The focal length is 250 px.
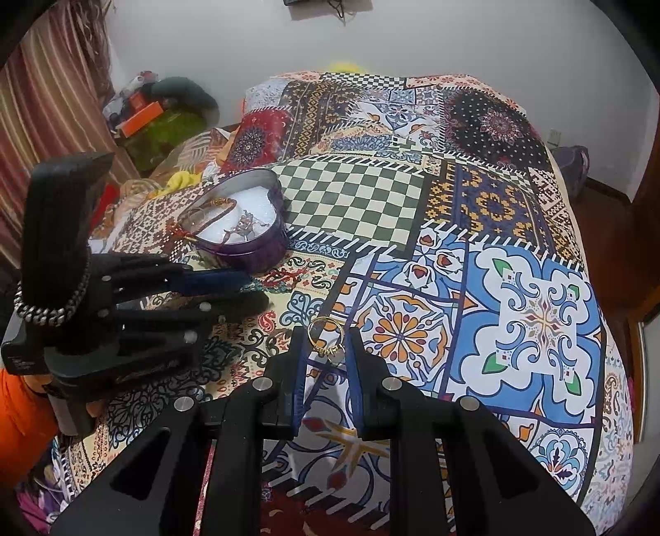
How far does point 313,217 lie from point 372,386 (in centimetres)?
16.7

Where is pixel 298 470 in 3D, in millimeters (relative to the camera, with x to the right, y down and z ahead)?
(-11, 93, 93)

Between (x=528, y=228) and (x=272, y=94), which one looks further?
(x=272, y=94)

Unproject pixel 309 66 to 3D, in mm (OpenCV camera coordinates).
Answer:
(-67, -1102, 1031)

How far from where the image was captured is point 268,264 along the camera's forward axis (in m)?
0.191

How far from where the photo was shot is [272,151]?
19.65 inches

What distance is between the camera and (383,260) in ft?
0.583

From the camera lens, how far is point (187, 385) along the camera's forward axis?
132 millimetres

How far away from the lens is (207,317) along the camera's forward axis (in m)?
0.135

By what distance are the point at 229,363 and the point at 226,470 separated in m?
0.105

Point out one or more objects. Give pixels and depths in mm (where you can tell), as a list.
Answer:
- gold ring (324, 336)
- orange box (140, 116): 984 mm
- patterned bedspread (536, 313): 124 mm

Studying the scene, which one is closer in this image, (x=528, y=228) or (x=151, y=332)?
(x=151, y=332)

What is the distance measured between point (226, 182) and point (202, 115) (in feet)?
5.547

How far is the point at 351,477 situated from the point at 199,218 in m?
0.214

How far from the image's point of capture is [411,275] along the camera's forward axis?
0.166 meters

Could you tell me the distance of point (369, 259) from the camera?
0.181 metres

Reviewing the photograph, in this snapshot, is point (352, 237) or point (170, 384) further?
point (352, 237)

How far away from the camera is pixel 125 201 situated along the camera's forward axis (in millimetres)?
744
